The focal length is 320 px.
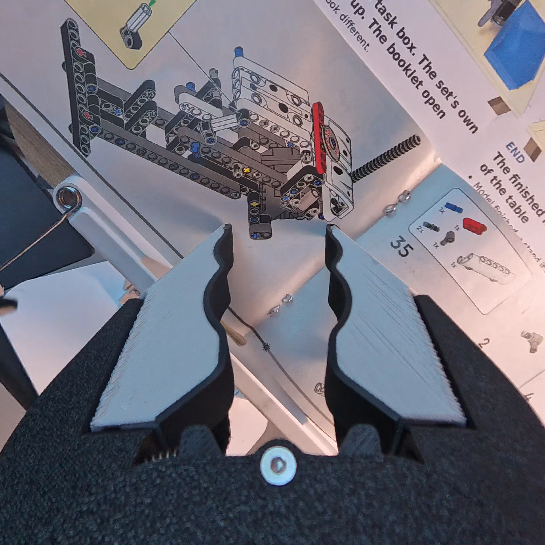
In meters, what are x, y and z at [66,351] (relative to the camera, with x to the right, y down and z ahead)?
(-0.161, 0.060, 0.258)

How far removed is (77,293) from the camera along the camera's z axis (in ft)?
0.93

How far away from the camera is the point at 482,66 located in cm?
12.7

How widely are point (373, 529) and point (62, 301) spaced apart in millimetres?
296

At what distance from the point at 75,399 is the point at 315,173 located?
0.12 meters

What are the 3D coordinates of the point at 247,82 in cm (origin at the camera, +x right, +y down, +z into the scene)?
(-1.0, -8.1, 13.2)

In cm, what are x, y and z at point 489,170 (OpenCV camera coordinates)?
(9.7, -4.6, 13.7)

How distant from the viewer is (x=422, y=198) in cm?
13.5

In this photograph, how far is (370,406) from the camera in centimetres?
6.7

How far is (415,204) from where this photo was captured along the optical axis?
13.6 cm

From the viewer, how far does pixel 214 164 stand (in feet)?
0.46

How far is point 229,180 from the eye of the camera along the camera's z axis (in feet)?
0.47

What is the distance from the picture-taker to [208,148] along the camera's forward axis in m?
0.14

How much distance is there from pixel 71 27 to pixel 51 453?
159 mm

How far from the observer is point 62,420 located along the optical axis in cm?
6.4
